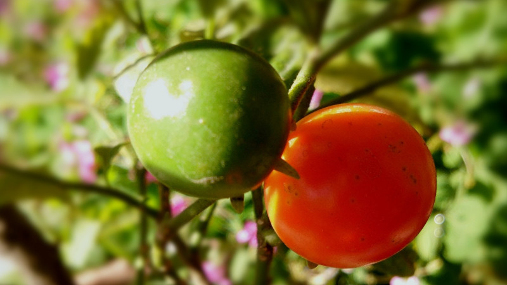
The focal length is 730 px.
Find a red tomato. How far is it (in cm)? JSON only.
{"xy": [352, 186], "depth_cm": 9.2}
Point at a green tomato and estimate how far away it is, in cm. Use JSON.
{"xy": [208, 118], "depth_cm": 8.4}
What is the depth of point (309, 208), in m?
0.094
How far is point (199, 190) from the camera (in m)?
0.087
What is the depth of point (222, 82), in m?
0.085
